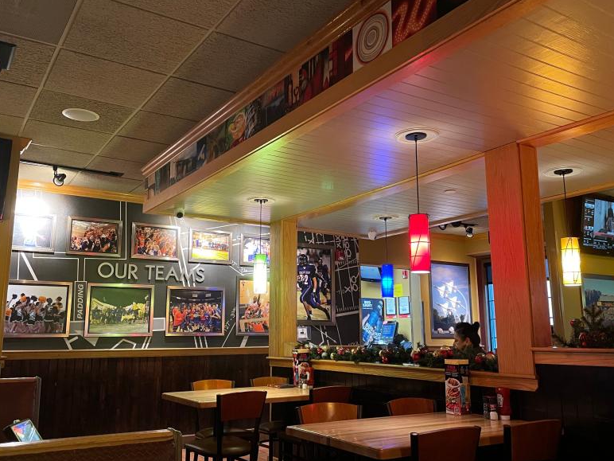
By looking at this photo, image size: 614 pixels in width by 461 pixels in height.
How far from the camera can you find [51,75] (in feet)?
12.8

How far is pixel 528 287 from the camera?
3.58 metres

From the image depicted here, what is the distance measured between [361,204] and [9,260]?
3.53 meters

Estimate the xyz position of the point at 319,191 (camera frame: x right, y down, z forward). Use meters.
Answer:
(0.12, -0.37, 5.16)

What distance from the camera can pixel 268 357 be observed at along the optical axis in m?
6.21

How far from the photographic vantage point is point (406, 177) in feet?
15.6

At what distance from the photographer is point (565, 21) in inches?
92.2

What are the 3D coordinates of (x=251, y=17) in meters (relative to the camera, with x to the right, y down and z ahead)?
(-0.33, -1.27, 3.23)

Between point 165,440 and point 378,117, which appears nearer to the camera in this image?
point 165,440

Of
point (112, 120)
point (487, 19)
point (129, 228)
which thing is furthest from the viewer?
point (129, 228)

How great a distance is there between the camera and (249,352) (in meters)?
7.52

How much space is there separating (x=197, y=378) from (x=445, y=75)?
5.51 metres

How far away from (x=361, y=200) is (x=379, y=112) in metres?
2.19

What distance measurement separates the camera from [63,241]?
6552mm

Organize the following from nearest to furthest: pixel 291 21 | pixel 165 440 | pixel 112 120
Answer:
1. pixel 165 440
2. pixel 291 21
3. pixel 112 120

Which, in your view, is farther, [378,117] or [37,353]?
[37,353]

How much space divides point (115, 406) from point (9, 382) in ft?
9.75

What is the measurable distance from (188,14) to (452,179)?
2808mm

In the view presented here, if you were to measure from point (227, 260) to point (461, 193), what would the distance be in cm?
351

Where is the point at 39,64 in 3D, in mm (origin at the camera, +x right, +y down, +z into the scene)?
(-1876, -1159, 3761)

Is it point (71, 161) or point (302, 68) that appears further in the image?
point (71, 161)

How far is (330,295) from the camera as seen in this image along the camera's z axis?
8.05 metres

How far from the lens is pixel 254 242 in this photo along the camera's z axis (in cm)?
789
